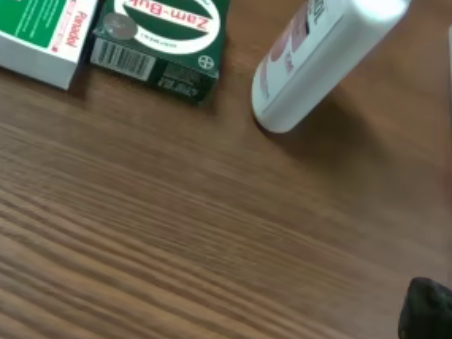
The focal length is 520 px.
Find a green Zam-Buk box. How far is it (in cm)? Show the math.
Position in the image: (160, 26)
Opposite edges: (104, 9), (222, 50)
Apparent size = √((222 - 104)² + (50 - 9)²) = 125 px
True size ≈ 6.2 cm
Distance = focal length × true size / apparent size = 520 × 6.2 / 125 = 25.8 cm
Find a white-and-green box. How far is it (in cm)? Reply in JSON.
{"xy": [34, 11], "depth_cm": 23.6}
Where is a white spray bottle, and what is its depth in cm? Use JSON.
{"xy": [351, 11], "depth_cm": 20.2}
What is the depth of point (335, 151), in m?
0.282
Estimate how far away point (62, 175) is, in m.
0.227
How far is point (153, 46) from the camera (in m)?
0.249
